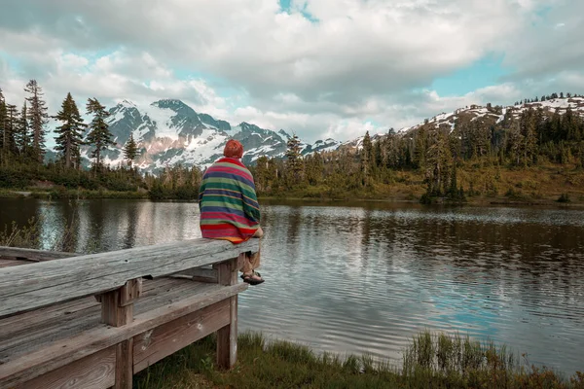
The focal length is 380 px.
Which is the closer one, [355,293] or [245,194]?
[245,194]

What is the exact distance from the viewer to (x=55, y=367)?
3.31 metres

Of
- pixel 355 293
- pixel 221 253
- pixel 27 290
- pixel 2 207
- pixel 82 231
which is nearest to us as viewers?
pixel 27 290

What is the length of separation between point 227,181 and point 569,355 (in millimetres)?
9712

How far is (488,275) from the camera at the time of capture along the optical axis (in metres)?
18.8

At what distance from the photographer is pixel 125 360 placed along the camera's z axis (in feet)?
13.7

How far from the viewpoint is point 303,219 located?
46719 millimetres

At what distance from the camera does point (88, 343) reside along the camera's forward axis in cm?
360

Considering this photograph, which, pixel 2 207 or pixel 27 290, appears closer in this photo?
pixel 27 290

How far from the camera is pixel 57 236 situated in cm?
2447

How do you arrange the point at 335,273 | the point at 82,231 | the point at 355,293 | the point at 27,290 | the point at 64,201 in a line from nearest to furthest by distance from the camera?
the point at 27,290 → the point at 355,293 → the point at 335,273 → the point at 82,231 → the point at 64,201

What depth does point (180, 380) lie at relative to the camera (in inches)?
217

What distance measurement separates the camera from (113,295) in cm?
396

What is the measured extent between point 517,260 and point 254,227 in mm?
22132

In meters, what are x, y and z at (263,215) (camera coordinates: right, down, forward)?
(-3.89, 2.84, 51.81)

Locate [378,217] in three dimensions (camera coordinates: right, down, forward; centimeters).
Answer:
(1149, 305, 5094)

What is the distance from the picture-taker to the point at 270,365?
22.0ft

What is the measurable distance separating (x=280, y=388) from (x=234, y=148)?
3.85m

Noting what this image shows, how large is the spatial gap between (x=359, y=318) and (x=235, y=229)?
24.4 ft

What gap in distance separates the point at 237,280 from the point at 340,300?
27.6 feet

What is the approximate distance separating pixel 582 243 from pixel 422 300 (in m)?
23.6

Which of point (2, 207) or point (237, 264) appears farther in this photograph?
point (2, 207)

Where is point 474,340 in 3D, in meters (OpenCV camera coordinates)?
(4.95, 3.97, 10.36)
